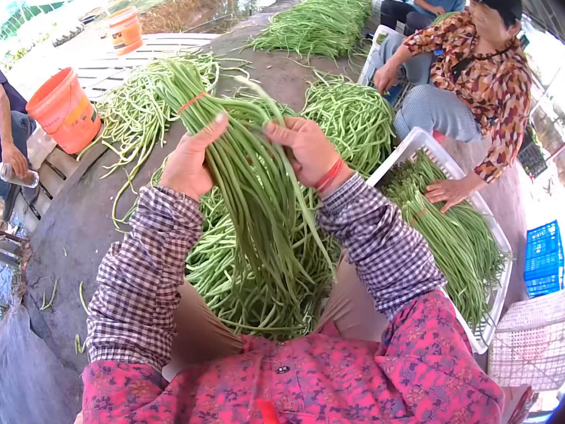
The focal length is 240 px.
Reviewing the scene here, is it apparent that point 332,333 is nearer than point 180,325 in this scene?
No

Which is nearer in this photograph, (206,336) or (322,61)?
(206,336)

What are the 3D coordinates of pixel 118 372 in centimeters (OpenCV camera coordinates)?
(-13.7, 14.4, 13.4)

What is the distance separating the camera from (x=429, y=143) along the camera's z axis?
0.654m

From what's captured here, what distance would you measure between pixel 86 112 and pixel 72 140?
15.4 cm

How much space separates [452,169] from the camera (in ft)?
2.085

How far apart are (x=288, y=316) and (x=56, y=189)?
3.805ft

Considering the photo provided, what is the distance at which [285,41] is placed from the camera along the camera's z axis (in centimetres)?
118.5

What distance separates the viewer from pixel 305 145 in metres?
0.282

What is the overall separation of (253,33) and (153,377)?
6.003ft

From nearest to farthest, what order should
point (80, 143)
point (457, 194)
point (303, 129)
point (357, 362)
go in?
point (357, 362), point (303, 129), point (457, 194), point (80, 143)

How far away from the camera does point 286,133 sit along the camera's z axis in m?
0.284

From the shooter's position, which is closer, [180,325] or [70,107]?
[180,325]

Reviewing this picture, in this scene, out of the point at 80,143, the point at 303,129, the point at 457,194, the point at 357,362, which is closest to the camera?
the point at 357,362

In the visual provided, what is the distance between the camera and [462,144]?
3.827ft

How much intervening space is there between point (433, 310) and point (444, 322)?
0.074 ft

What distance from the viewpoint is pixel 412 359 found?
16.6 cm

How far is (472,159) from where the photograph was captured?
1265mm

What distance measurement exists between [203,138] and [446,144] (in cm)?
149.1

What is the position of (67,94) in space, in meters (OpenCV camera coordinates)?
(-0.878, -0.498, 0.587)

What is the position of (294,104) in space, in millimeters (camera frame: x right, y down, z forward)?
(68, -508, 1048)

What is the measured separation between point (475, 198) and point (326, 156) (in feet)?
2.269

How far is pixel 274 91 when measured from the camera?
40.30 inches
